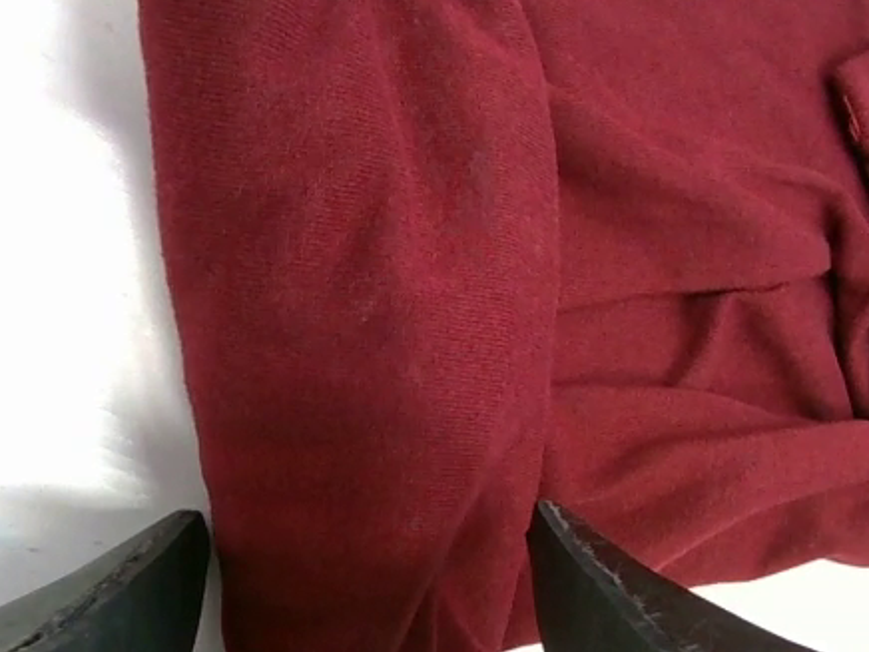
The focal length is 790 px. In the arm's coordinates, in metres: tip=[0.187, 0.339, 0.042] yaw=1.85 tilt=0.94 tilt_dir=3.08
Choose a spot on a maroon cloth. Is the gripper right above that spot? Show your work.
Maroon cloth: at (636, 232)
Going straight down, the gripper lands at: (367, 528)
Offset right in the picture ≈ 0.067 m
Offset up in the picture ≈ 0.062 m
Picture right, in the arm's axes = (cos(yaw), sin(yaw)) = (cos(1.85), sin(1.85)) = (-0.276, 0.961)
Picture up, in the arm's axes = (-sin(yaw), cos(yaw)) = (-0.961, -0.276)
Move = offset right · picture right + offset up · picture up = 0.067 · (-0.276, 0.961) + 0.062 · (-0.961, -0.276) = (-0.078, 0.047) m
New position = tip + move = (0.187, 0.339) + (-0.078, 0.047) = (0.109, 0.386) m
Distance to move = √((-0.078)² + 0.047²) = 0.091 m
Lined up (within 0.02 m)? 0.091 ≥ 0.02, so no
